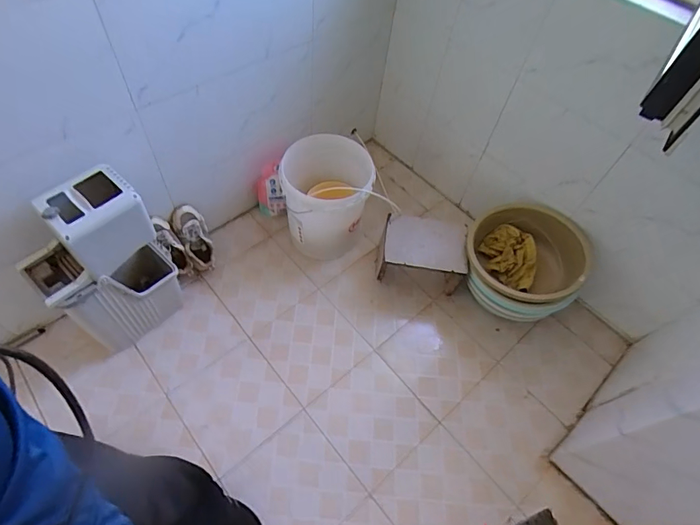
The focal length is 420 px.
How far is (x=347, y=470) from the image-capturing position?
1276 millimetres

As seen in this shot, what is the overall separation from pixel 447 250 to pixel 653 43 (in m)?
0.742

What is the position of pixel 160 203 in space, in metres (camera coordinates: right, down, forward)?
(-0.611, -0.189, 1.340)

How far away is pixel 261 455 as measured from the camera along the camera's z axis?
50.22 inches

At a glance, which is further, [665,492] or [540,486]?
[540,486]

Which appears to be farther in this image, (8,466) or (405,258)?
(405,258)

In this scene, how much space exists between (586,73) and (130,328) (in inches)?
59.42

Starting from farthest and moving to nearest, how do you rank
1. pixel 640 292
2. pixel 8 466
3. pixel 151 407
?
1. pixel 640 292
2. pixel 151 407
3. pixel 8 466

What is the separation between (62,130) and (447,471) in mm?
1424

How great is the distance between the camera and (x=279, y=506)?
47.87 inches

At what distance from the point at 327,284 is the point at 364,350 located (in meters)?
0.279

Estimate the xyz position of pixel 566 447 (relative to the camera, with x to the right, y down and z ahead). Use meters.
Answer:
(0.630, 0.539, 1.274)

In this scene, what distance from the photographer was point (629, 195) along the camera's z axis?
128.4 centimetres

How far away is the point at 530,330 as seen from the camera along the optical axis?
1550 mm

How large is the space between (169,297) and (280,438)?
1.844 ft

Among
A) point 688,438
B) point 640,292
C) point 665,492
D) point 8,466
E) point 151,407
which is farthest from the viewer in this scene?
point 640,292

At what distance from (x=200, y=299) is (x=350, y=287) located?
54.0 centimetres

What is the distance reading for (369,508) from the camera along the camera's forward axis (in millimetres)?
1225

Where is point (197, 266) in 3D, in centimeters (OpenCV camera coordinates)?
(-55.3, 1.5, 151.9)

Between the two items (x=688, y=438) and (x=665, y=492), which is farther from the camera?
(x=665, y=492)

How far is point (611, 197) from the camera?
1319mm

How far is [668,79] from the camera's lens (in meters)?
0.633

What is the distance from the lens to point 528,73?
1234 mm
